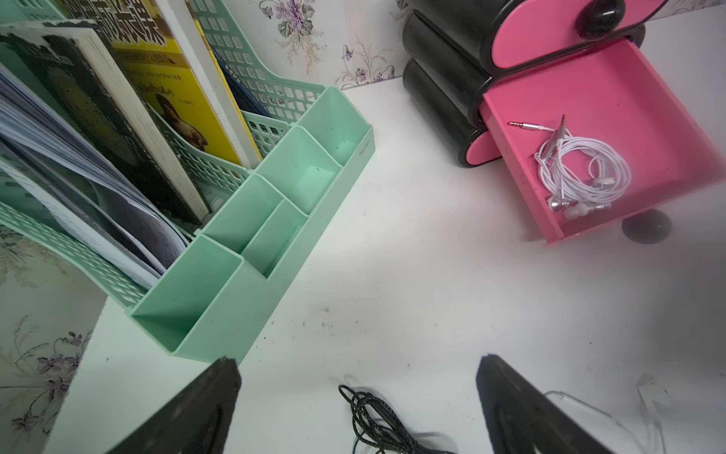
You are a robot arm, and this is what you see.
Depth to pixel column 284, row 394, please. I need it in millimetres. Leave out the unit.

243

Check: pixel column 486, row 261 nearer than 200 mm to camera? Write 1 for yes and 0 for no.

0

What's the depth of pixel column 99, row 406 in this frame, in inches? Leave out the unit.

10.3

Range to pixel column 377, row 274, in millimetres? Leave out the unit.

291

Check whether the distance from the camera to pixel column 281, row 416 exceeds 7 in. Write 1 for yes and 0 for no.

1

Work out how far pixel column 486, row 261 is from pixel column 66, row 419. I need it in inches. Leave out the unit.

18.3

